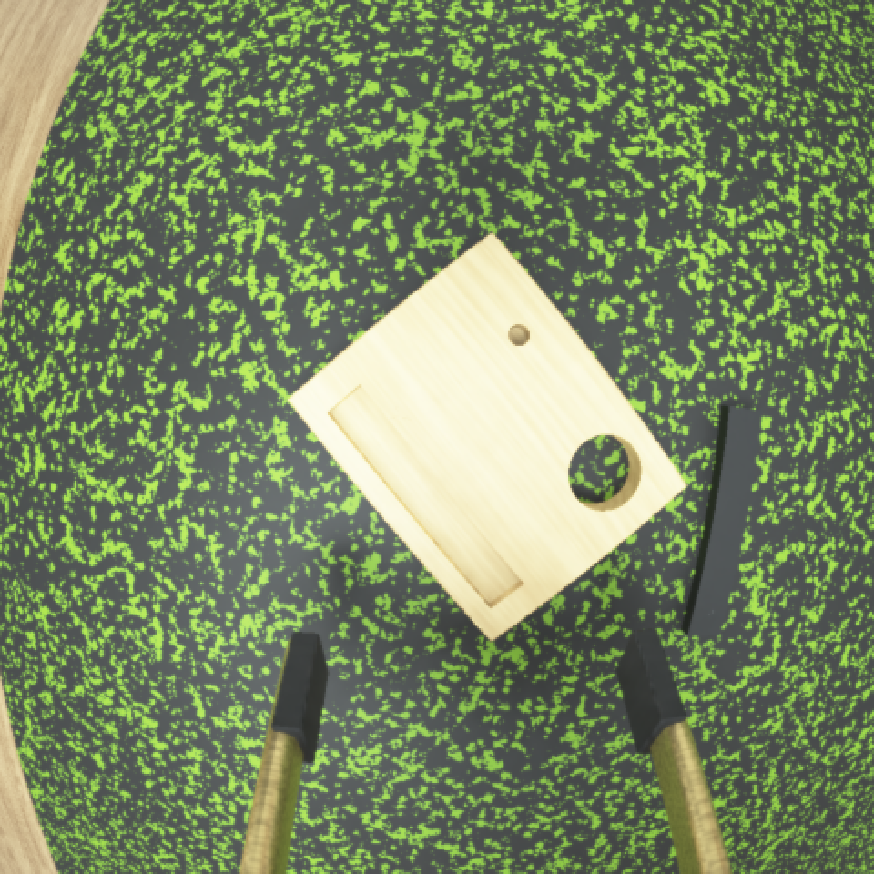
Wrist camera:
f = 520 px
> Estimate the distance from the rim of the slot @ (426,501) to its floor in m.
0.004 m.
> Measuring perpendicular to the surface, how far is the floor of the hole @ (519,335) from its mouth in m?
0.006 m.
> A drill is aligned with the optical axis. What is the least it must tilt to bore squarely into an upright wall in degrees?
85°.
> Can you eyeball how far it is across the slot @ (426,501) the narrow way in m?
0.010 m.
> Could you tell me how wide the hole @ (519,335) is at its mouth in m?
0.005 m.
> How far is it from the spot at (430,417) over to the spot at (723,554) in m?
0.084 m.
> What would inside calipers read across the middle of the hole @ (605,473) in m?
0.018 m.
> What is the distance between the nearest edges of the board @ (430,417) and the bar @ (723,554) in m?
0.012 m.
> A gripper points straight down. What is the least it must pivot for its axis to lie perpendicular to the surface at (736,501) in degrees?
0°.
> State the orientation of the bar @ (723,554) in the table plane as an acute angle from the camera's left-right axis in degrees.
84°.
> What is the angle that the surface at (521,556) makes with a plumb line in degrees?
90°.
